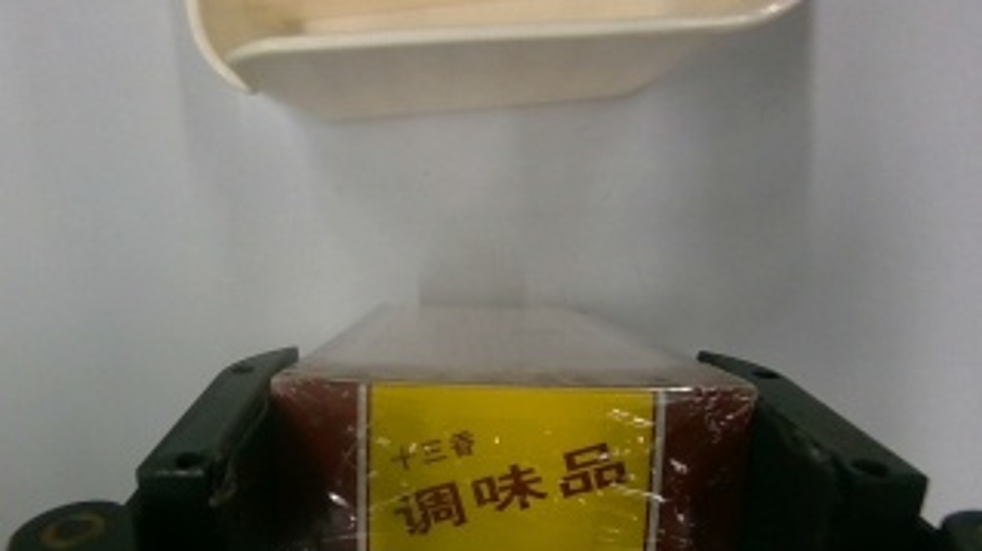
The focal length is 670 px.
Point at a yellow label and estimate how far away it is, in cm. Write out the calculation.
Position in the image: (512, 469)
Opposite edges: (369, 469), (652, 476)
Span in the image = sqrt((652 - 369)**2 + (476 - 469)**2) = 283 px
Physical span ~ 3.5 cm
Depth = focal length * physical span / span in the image = 670 * 3.5 / 283 = 8.3 cm
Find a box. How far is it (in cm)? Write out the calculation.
Position in the image: (494, 432)
Opposite edges: (274, 427), (745, 439)
Span in the image = sqrt((745 - 274)**2 + (439 - 427)**2) = 471 px
Physical span ~ 5.8 cm
Depth = focal length * physical span / span in the image = 670 * 5.8 / 471 = 8.3 cm
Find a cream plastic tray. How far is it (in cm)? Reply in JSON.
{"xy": [352, 56], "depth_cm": 13.8}
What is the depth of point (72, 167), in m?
0.230
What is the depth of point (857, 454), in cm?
7.1
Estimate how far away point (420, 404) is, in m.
0.080
